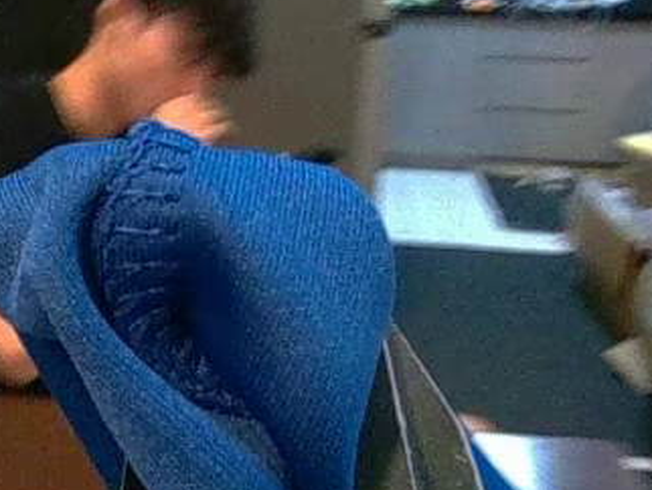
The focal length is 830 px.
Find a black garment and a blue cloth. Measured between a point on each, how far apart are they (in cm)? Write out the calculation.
Black garment: pixel (21, 116), depth ≈ 97.1 cm
Blue cloth: pixel (197, 292), depth ≈ 7.4 cm
Difference across the image ≈ 23.6 cm
Depth difference = 97.1 - 7.4 = 89.7 cm
Distance = √(difference across the image² + depth difference²) = √(23.6² + 89.7²) = 92.8 cm
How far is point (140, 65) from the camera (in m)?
1.005
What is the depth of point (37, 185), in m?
0.087
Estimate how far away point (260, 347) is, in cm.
7.1
